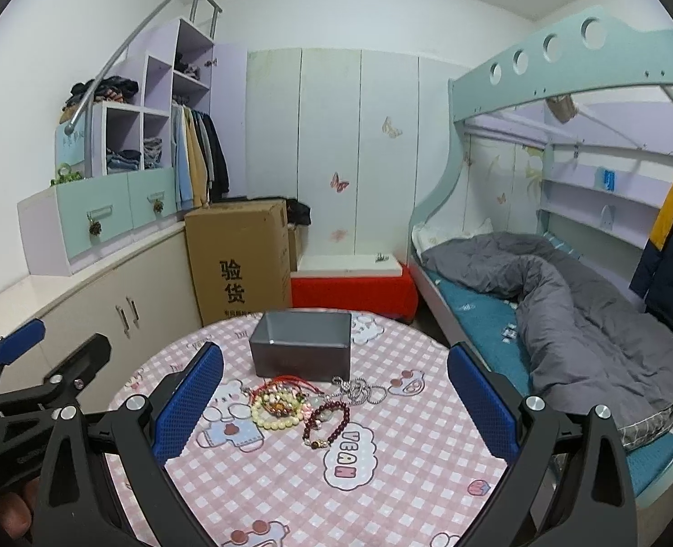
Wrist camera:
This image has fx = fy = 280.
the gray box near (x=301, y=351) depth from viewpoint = 0.37 meters
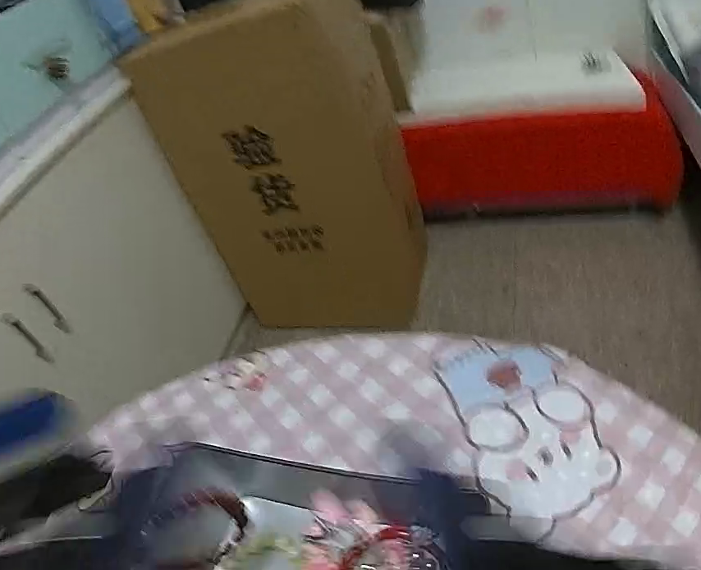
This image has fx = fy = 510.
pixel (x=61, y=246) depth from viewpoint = 0.81 meters
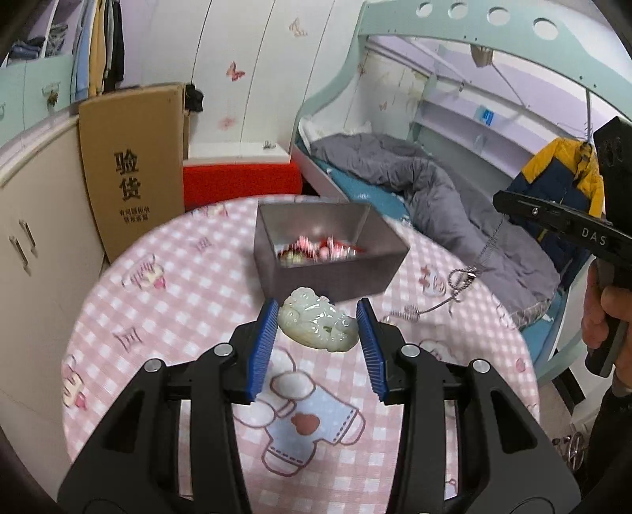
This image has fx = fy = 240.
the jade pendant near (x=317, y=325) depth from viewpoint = 0.12 meters
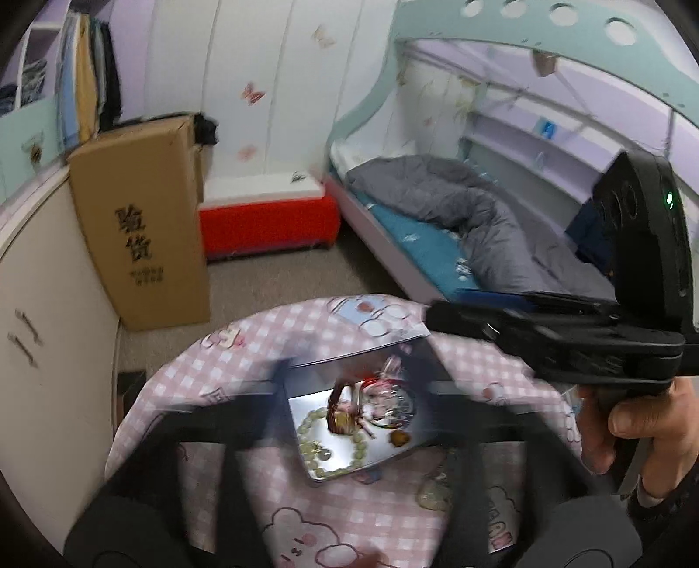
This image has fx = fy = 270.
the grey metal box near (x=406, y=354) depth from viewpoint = 0.26 meters
